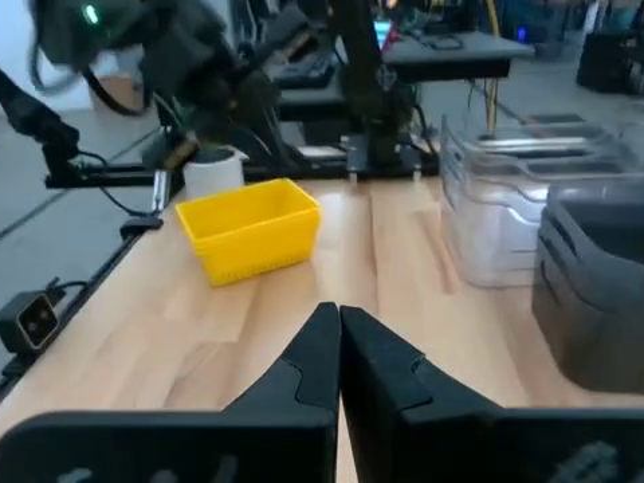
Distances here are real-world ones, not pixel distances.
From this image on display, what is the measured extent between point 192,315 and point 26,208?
9.666 ft

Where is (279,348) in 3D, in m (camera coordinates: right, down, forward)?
(-0.041, 0.102, 0.412)

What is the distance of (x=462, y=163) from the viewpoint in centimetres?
45.1

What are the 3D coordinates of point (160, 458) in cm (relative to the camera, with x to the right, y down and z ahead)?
(-1.3, 1.7, 3.4)

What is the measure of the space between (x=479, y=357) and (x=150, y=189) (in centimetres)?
63.1

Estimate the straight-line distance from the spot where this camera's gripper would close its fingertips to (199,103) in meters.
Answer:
0.303

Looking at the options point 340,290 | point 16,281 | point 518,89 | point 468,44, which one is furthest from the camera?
point 518,89

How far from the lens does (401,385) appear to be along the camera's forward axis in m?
0.066

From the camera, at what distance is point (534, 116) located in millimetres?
3875

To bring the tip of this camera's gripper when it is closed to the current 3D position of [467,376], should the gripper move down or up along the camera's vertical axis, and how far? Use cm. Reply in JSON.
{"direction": "down", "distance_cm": 9.5}

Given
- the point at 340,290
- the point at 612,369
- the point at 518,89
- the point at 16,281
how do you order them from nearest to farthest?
the point at 612,369
the point at 340,290
the point at 16,281
the point at 518,89

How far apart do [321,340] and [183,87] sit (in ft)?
1.065

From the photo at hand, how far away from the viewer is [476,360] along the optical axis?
1.281 ft

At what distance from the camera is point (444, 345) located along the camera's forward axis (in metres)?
0.408

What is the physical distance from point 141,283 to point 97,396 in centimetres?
17.4

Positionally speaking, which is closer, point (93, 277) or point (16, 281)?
point (93, 277)

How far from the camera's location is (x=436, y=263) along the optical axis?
0.526 metres

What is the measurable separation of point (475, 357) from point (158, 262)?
0.394 meters

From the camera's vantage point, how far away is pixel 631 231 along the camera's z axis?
408 millimetres

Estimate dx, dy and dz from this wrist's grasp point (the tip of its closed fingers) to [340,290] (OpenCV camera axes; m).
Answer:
(0.014, 0.035, 0.377)

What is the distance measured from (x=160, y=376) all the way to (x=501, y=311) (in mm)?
335

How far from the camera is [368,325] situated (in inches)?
3.61

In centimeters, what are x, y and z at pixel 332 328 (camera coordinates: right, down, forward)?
(0.2, 1.8, 8.9)

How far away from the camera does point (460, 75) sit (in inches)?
41.53

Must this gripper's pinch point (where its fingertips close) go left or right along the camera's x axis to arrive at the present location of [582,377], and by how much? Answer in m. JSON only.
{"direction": "right", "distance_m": 0.199}

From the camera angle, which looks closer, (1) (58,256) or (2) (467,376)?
(2) (467,376)
